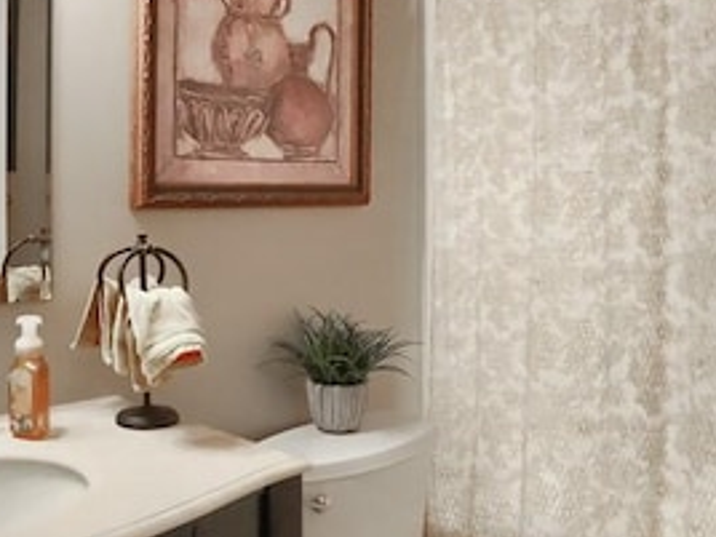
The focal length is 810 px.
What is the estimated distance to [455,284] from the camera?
2.16 m

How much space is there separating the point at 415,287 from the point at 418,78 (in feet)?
1.87

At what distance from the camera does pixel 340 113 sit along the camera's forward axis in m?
2.00

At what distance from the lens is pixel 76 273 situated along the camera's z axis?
1512 millimetres

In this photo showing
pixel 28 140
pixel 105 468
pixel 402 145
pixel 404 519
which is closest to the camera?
pixel 105 468

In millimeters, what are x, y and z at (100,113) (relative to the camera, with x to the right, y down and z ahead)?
(-505, -304, 1520)

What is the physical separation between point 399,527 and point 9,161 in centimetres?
109

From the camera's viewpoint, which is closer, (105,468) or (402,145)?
(105,468)

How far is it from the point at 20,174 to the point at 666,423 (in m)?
1.42

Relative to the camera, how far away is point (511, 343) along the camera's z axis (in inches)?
81.2

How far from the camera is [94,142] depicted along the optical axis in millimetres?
1516

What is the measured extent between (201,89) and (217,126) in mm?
89

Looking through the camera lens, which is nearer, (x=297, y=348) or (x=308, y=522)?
(x=308, y=522)

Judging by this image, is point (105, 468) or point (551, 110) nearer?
point (105, 468)

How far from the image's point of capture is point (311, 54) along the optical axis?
75.3 inches

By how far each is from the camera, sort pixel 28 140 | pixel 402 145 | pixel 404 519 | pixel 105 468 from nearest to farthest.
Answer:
pixel 105 468
pixel 28 140
pixel 404 519
pixel 402 145

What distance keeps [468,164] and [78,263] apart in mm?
1040

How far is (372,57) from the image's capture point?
2.09m

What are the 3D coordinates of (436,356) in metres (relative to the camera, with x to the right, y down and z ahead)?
(0.20, 0.22, 2.22)

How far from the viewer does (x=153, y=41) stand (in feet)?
5.16

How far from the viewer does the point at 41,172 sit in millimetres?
1426

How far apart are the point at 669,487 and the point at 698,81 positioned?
33.7 inches

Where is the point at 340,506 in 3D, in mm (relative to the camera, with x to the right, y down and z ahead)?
(-43, 459, 1658)
